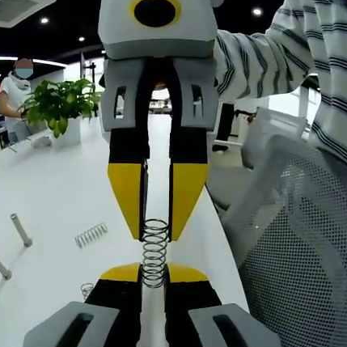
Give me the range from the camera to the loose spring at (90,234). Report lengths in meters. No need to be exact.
Around 0.22 metres

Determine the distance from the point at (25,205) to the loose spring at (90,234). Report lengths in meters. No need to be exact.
Around 0.21 metres

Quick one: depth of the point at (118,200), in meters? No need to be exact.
Around 0.09 metres

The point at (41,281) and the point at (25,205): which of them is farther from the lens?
The point at (25,205)

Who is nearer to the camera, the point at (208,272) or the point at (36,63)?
The point at (208,272)

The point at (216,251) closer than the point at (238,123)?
Yep

